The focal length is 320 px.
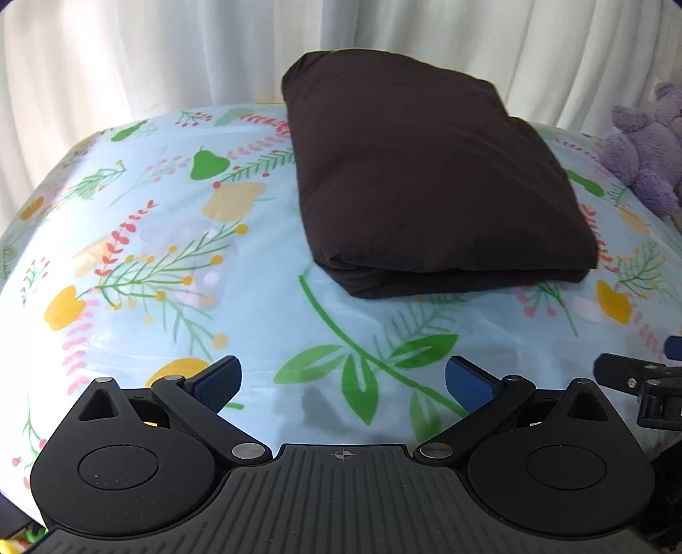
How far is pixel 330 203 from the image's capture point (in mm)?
232

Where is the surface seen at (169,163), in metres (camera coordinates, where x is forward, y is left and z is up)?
(0.393, 0.251, 0.167)

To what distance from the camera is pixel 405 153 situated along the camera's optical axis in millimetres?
238

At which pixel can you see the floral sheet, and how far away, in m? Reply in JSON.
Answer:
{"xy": [170, 264], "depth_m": 0.279}

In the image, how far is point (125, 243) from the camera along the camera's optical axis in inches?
11.66

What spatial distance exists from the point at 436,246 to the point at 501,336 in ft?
0.34

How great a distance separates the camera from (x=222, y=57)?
469 mm

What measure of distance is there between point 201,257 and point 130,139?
1.277 ft

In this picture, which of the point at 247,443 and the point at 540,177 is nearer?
the point at 247,443

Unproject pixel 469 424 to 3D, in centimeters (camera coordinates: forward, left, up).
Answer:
(6.9, -3.2, -3.7)

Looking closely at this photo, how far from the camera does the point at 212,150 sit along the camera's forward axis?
41.4 centimetres

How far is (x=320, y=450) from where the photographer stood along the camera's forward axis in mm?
61

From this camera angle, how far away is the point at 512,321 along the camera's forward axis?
249 millimetres

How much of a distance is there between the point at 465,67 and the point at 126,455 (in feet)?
2.48

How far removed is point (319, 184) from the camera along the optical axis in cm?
25.0

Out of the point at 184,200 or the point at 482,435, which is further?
the point at 184,200

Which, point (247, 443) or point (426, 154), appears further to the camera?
point (426, 154)

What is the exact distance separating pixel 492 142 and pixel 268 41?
47.7cm
